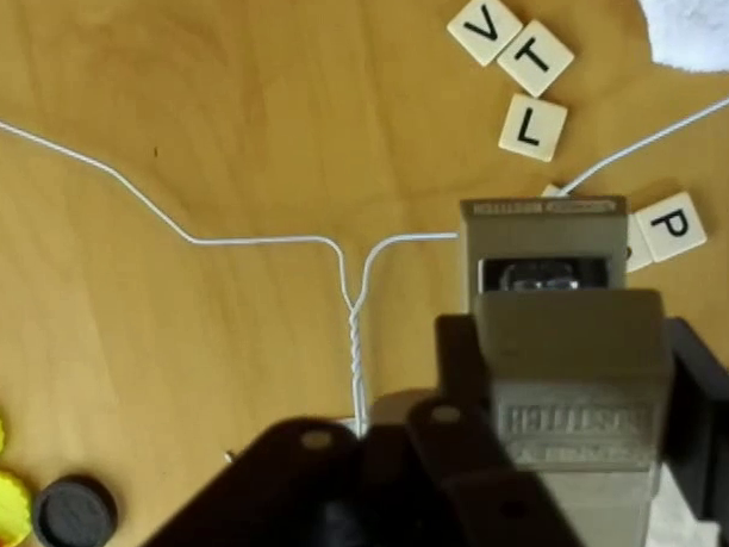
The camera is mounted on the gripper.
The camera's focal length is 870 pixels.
> Depth to the point at column 421, row 215, please. Give it in centimetres. Reply in plain English.
Maybe 30.9cm.
> How far back from the lens is the point at column 487, row 300 in centimetres? Reply in plain English.
Around 15.5cm.
> Looking at this photo, what's the depth of the point at column 135, row 347 in centimetres? Reply in plain English.
That's 33.6cm.
> Is the point at column 299, row 316 at less than 20cm from the camera? Return a boolean.
False
